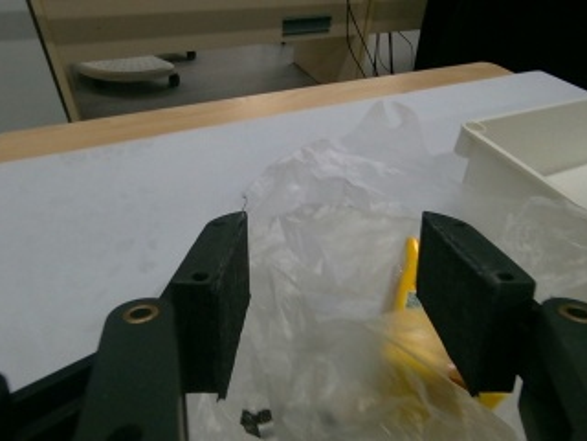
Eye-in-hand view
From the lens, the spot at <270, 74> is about 2.031 m away.
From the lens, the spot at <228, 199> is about 0.355 m away.
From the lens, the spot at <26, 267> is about 0.284 m away.
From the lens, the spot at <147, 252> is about 0.301 m away.
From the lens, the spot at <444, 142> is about 0.457 m away.
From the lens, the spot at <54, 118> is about 1.296 m away.
